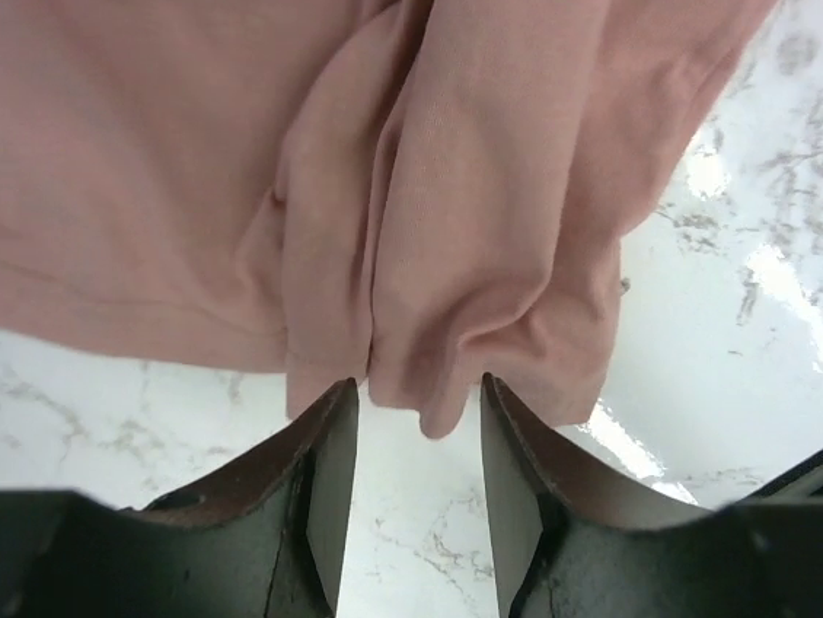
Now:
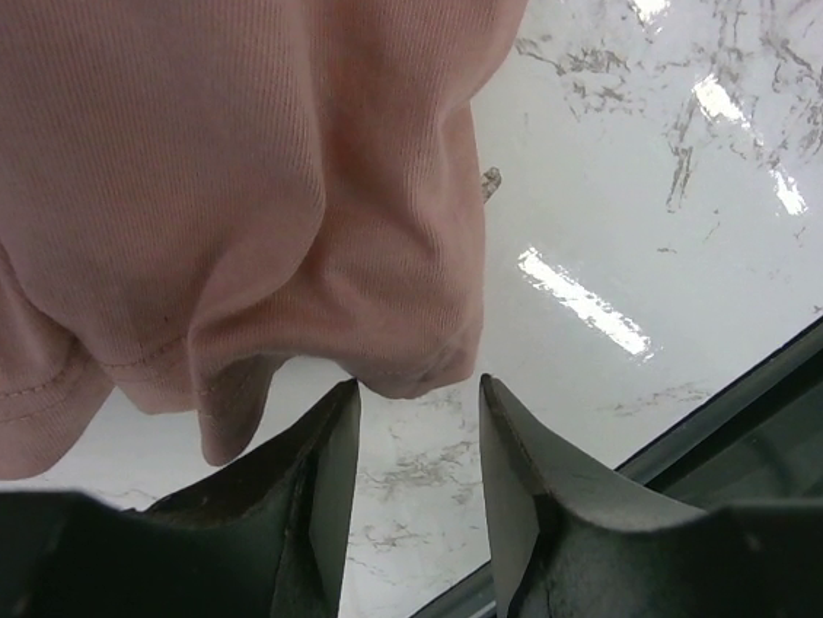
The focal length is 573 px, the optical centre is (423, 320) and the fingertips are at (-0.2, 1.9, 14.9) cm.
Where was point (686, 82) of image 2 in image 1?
[755, 241]
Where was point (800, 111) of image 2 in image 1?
out of view
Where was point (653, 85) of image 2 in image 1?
[733, 240]
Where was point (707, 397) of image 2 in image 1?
[760, 483]
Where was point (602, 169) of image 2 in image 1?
[695, 289]
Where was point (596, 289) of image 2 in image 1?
[682, 374]
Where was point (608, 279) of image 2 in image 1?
[691, 368]
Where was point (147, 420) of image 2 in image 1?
[373, 411]
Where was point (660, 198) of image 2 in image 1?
[732, 314]
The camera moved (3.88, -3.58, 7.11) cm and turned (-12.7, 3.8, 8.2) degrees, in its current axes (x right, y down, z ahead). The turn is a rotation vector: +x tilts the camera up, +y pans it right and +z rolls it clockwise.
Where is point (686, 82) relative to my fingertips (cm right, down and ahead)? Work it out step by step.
Match in image 1: (755, 241)
Lens distortion: small, but the parallax is too slight for a reliable depth
Depth ≈ 13.4 cm
Right of the camera = (x - centre x) · depth / focal length = (686 - 423) · 13.4 / 573 = 6.2 cm
Down from the camera = (y - centre y) · depth / focal length = (82 - 320) · 13.4 / 573 = -5.6 cm
From the fingertips = (right, down, depth) - fingertips = (6.2, -5.6, 13.4) - (-0.2, 1.9, 14.9) = (6.4, -7.5, -1.5) cm
Would the fingertips close on that exact spot? no
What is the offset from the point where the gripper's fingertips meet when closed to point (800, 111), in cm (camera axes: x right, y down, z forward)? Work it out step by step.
Match in image 1: out of view, so can't triangulate
Depth ≈ 14.6 cm
Right of the camera ≈ 9.8 cm
Down from the camera ≈ -5.4 cm
From the fingertips = (right, down, depth) - fingertips = (9.8, -5.4, 14.6) - (-0.2, 1.9, 14.9) = (10.0, -7.3, -0.3) cm
Would the fingertips close on that exact spot? no
